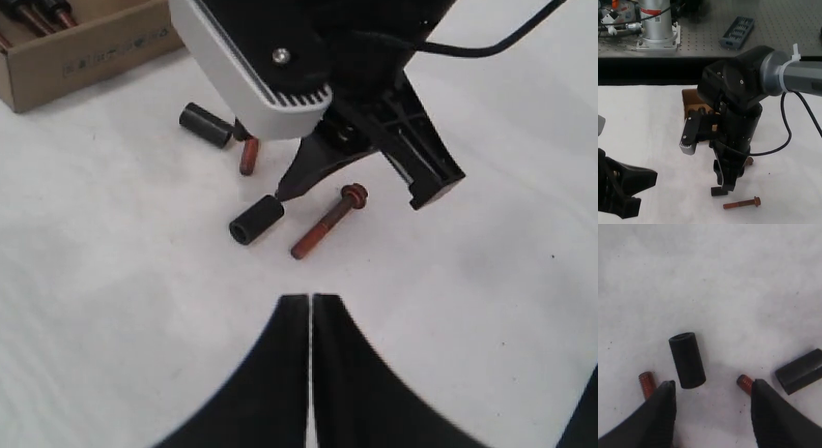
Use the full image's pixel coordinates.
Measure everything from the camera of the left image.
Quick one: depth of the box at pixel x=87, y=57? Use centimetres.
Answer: Looks like 31 cm.
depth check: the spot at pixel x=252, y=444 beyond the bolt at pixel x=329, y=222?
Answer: No.
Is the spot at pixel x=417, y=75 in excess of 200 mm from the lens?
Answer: Yes.
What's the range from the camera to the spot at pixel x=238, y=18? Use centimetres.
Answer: The depth is 17 cm.
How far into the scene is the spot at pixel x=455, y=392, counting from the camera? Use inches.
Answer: Around 12 in.
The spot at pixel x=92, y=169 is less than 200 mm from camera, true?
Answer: No.
